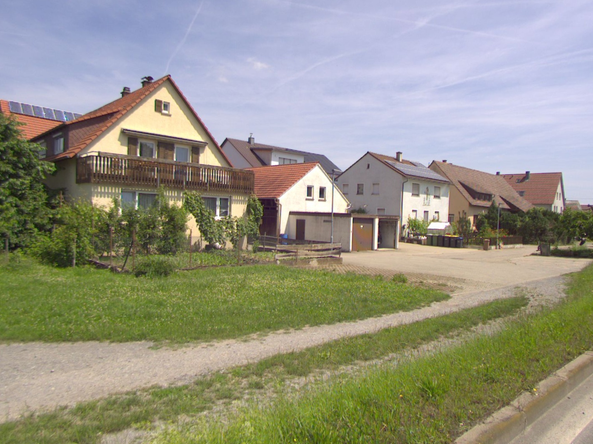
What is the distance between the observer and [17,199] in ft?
61.2

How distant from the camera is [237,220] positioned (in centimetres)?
2318

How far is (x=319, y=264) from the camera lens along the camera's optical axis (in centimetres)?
1789

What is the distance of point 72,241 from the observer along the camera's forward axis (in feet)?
44.5

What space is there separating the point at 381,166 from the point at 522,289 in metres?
33.1

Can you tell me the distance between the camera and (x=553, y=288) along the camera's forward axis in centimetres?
1287

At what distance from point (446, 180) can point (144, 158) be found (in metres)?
38.3

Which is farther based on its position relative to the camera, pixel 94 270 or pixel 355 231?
pixel 355 231

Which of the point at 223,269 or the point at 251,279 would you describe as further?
the point at 223,269

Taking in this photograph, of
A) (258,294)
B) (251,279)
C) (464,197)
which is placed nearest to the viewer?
(258,294)

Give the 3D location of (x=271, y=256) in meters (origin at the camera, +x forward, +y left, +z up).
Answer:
(18.66, 1.16, -1.52)

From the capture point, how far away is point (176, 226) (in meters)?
19.8

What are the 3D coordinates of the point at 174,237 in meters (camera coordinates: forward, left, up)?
(19.09, 5.65, -0.69)

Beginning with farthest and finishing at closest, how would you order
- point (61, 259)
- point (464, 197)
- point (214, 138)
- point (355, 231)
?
point (464, 197) > point (355, 231) > point (214, 138) > point (61, 259)

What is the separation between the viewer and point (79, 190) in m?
19.4

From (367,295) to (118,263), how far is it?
34.9ft

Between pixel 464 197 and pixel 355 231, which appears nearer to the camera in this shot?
pixel 355 231

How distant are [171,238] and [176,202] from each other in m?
2.70

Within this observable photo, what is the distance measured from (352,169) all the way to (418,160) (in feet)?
35.0

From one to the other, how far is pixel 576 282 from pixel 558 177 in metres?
77.6

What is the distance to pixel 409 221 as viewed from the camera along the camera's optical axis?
42444 millimetres

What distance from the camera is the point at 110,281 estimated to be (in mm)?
10246

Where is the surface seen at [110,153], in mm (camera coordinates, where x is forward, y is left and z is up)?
(18280, 8300, 2940)
